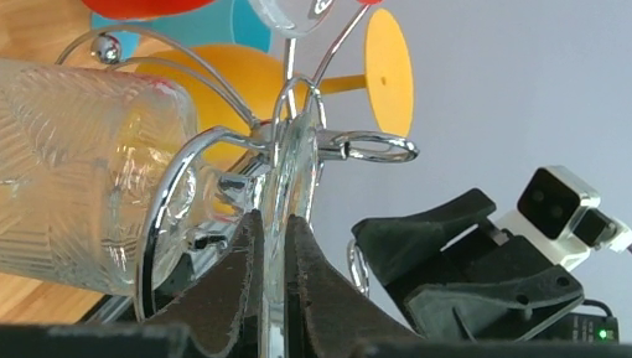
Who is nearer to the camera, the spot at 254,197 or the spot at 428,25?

The spot at 254,197

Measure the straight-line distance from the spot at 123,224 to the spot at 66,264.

20mm

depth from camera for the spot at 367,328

77mm

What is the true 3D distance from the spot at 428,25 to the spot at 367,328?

663mm

